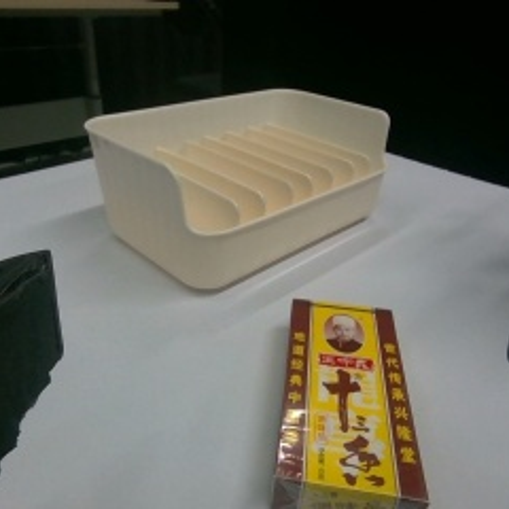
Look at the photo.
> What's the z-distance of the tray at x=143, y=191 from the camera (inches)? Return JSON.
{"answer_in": 11.9}
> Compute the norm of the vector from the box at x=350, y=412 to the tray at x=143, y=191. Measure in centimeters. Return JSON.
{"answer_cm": 18.6}
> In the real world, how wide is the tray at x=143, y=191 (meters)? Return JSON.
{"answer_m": 0.236}
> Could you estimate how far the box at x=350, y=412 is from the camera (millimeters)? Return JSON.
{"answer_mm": 205}
